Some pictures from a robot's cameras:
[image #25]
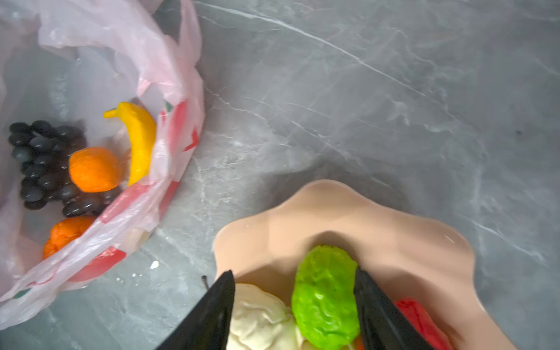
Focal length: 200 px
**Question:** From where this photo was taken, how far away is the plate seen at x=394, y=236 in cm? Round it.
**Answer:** 17

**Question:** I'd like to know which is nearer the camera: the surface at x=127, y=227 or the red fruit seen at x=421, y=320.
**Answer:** red fruit seen at x=421, y=320

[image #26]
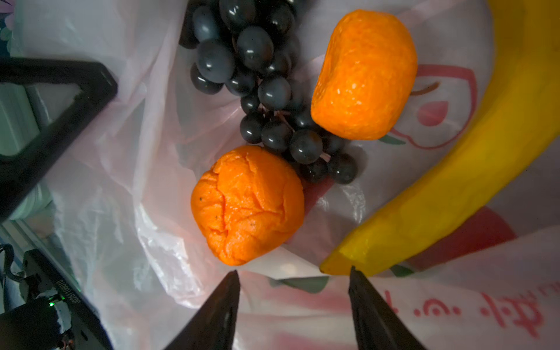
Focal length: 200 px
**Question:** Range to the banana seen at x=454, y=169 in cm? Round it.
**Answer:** 9

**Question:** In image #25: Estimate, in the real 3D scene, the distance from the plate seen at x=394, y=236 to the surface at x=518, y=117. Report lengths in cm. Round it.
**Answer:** 16

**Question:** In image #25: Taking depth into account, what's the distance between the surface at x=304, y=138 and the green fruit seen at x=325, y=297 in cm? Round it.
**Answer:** 15

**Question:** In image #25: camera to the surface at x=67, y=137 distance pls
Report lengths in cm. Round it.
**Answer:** 28

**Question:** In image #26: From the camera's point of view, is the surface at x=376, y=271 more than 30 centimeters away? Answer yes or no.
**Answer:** no

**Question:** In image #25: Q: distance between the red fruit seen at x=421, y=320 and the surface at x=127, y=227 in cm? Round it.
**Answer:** 26

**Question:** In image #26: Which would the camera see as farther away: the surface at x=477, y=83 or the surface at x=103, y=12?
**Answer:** surface at x=477, y=83

